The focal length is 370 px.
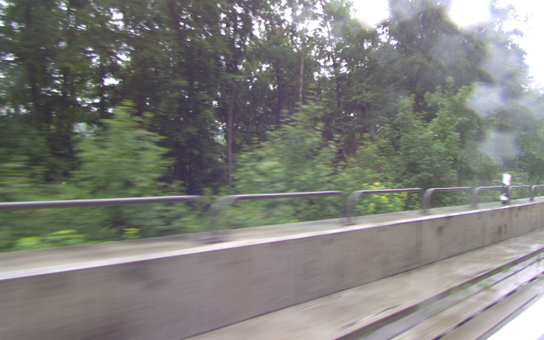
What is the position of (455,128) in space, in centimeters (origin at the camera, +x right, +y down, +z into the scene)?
(777, -171, 1606)

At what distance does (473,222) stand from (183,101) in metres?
15.2

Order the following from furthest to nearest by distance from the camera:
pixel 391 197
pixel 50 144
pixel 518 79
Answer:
1. pixel 518 79
2. pixel 50 144
3. pixel 391 197

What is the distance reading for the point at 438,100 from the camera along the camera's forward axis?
1882cm

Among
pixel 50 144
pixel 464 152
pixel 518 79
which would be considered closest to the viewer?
pixel 50 144

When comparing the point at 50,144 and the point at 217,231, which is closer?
the point at 217,231

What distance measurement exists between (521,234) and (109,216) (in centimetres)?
930

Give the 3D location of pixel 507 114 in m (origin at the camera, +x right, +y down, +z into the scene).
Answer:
(19.88, -4.53, 32.05)

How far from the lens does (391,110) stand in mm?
26804

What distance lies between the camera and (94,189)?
882 centimetres

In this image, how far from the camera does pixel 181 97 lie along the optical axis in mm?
18751

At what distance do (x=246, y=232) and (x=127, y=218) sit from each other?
263cm

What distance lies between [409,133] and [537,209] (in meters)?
6.17

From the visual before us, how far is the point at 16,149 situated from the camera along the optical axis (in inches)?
530

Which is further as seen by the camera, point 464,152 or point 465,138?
point 465,138

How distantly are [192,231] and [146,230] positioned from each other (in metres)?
2.73

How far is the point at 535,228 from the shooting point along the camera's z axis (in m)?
9.57

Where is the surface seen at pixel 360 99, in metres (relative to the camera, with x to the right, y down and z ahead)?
(6.11, -4.66, 26.07)

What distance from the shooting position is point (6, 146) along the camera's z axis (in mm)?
13291

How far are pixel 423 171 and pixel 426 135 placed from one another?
1388 millimetres

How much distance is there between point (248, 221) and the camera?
846cm

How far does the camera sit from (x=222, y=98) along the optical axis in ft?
64.3

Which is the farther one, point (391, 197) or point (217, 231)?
point (391, 197)
